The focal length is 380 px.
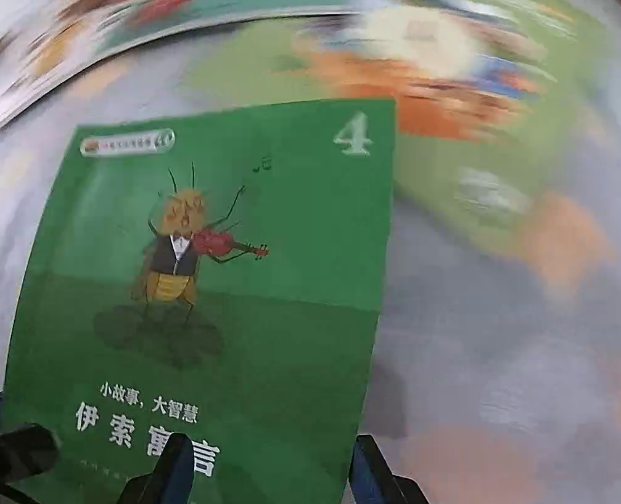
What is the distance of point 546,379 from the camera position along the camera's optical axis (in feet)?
0.417

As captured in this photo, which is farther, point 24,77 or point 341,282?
point 24,77

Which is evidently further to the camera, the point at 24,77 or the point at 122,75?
the point at 24,77

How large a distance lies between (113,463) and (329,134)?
0.530 ft

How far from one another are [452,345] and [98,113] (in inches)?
9.20

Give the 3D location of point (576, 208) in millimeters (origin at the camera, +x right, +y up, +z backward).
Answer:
(119, 28, -141)

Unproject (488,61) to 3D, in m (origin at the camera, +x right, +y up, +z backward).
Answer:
(0.096, 0.109, -0.172)

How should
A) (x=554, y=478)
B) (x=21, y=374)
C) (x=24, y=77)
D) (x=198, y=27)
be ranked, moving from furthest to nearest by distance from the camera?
1. (x=24, y=77)
2. (x=198, y=27)
3. (x=21, y=374)
4. (x=554, y=478)

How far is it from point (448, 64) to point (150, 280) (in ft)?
0.584

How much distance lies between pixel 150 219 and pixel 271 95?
0.279ft

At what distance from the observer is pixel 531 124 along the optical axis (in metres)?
0.155

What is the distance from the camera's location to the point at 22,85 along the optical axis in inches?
10.36

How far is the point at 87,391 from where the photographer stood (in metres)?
0.131

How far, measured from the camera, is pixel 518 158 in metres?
0.150

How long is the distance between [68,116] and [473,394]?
28.5 centimetres

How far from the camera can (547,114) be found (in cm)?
15.6

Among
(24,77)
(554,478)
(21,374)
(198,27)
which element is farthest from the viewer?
(24,77)

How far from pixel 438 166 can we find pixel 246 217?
3.27 inches

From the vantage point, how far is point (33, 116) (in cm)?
23.1

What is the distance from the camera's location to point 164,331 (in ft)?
0.439

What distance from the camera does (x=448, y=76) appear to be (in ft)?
0.556

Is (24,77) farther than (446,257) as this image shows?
Yes

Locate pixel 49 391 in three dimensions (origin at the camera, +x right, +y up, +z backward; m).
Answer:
(-0.118, -0.057, -0.133)
